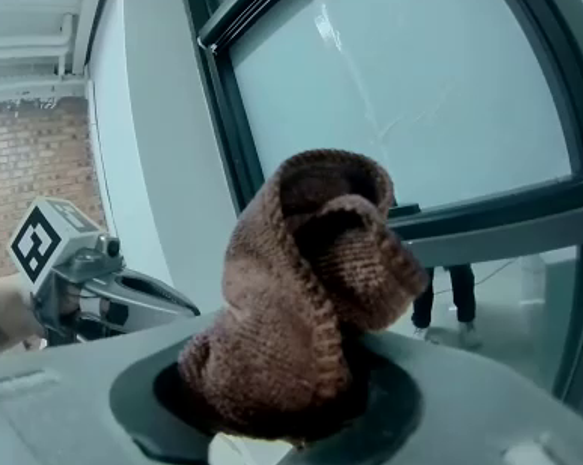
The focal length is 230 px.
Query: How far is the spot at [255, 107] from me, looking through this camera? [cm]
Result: ~71.6 cm
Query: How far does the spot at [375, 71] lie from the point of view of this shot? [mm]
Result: ~460 mm
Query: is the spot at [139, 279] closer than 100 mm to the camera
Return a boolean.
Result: False
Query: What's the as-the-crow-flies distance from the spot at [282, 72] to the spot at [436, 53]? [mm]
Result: ~446 mm
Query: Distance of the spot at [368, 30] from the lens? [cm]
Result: ~42.9 cm
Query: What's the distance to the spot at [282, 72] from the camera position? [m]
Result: ~0.611 m
